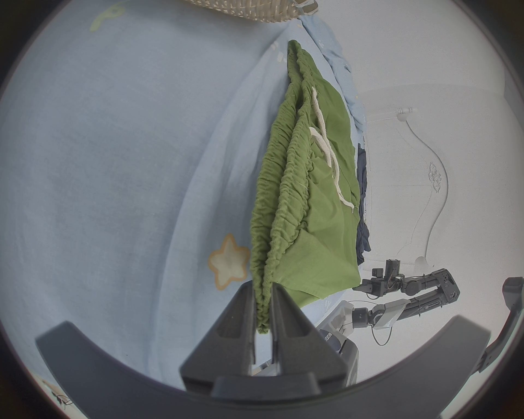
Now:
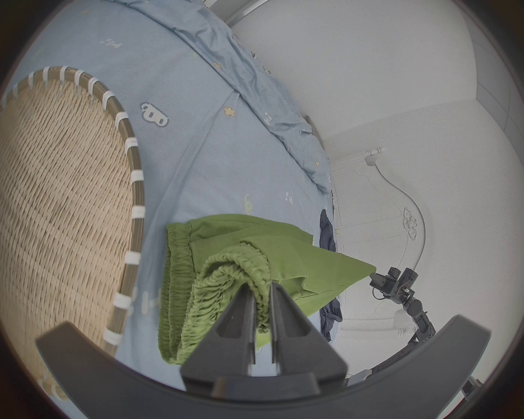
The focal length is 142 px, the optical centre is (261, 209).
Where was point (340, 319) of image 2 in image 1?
[368, 248]
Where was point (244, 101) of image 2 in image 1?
[304, 26]
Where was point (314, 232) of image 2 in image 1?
[354, 149]
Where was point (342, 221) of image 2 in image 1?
[371, 166]
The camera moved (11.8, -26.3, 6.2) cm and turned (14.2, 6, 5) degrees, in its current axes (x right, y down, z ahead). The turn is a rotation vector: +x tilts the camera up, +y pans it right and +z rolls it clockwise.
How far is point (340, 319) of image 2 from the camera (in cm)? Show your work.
Match in image 1: (368, 248)
Lens distortion: too large to triangulate
Estimated depth: about 57.3 cm
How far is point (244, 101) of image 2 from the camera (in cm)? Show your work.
Match in image 1: (304, 26)
Lens distortion: too large to triangulate
Estimated depth: about 37.3 cm
